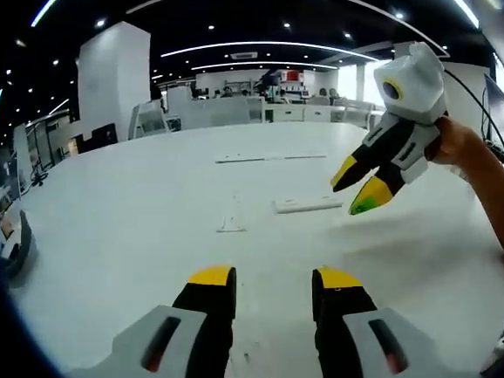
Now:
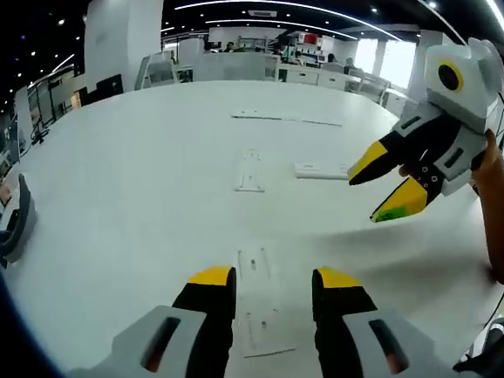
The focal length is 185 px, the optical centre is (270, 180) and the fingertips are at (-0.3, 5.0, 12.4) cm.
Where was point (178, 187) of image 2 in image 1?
[165, 231]
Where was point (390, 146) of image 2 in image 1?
[359, 156]
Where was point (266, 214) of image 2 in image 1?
[247, 251]
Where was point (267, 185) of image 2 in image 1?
[248, 224]
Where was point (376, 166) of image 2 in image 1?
[351, 175]
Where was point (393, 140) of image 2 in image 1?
[361, 152]
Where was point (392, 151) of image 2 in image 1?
[361, 160]
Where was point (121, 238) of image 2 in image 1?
[113, 275]
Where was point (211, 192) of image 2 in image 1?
[195, 235]
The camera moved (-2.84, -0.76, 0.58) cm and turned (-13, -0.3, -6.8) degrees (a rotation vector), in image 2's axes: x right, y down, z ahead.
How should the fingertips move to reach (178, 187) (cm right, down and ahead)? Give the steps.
Match in image 1: (165, 231)
Lens distortion: too large to triangulate
Estimated depth ≈ 23.0 cm
Right of the camera ≈ -12.5 cm
Down from the camera ≈ 0.9 cm
From the fingertips = (right, down, depth) - fingertips = (-12.5, 0.9, 23.0) - (-0.3, 5.0, 12.4) = (-12.2, -4.1, 10.6) cm
Between the fingers? no
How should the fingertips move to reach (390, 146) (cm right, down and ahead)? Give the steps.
Match in image 1: (359, 156)
Lens distortion: too large to triangulate
Estimated depth ≈ 14.2 cm
Right of the camera ≈ 11.0 cm
Down from the camera ≈ -3.2 cm
From the fingertips = (right, down, depth) - fingertips = (11.0, -3.2, 14.2) - (-0.3, 5.0, 12.4) = (11.3, -8.2, 1.8) cm
Between the fingers? no
